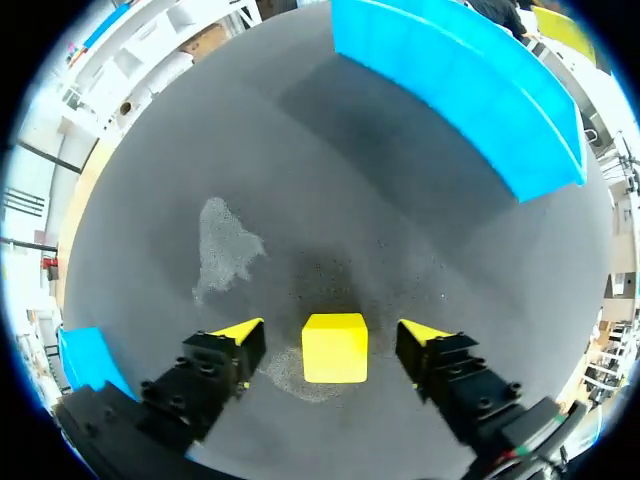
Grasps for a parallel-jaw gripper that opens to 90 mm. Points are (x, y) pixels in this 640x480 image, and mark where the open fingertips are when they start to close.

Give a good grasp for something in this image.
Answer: [[292, 337], [380, 336]]

